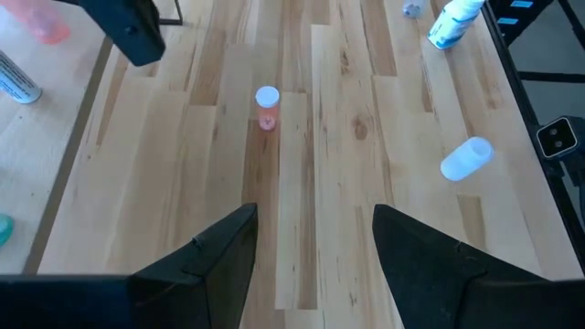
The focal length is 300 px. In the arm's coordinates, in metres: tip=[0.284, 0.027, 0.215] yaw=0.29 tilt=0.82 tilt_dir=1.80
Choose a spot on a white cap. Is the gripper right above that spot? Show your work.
White cap: pixel (267, 94)
Where the gripper would land: (289, 282)
Offset right in the image ≈ -0.032 m
Offset up in the image ≈ 0.197 m
Image right, in the arm's axes = (cos(yaw), sin(yaw)) = (cos(0.29), sin(0.29)) = (0.958, 0.286)
Image up, in the arm's axes = (-sin(yaw), cos(yaw)) = (-0.286, 0.958)
Move = offset right · image right + offset up · image up = -0.032 · (0.958, 0.286) + 0.197 · (-0.286, 0.958) = (-0.087, 0.180) m
Goal = tip + move = (0.284, 0.027) + (-0.087, 0.180) = (0.197, 0.207) m
Distance to move = √((-0.087)² + 0.180²) = 0.200 m
Lined up (within 0.02 m)? 0.200 ≥ 0.02, so no
